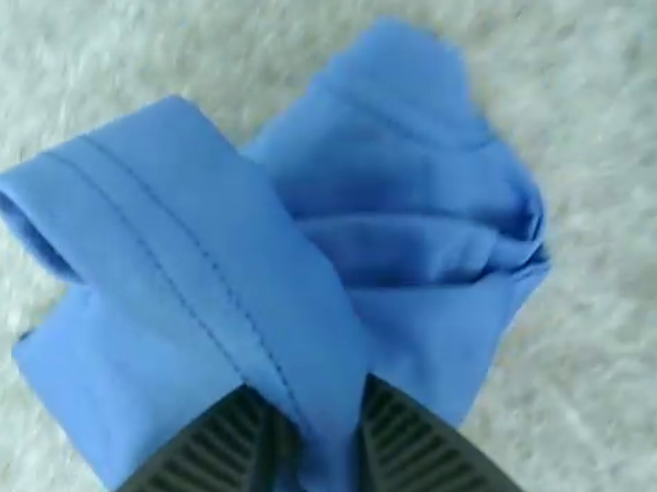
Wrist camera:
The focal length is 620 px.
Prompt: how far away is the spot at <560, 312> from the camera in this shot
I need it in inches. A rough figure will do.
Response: 8

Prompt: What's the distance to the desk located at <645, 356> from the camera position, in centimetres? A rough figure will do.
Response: 20

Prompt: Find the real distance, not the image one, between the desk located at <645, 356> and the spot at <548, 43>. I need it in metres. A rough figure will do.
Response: 0.11

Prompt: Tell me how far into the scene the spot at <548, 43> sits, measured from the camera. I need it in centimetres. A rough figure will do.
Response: 21

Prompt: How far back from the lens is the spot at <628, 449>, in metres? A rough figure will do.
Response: 0.20

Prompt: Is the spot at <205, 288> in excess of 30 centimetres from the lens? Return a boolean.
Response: False

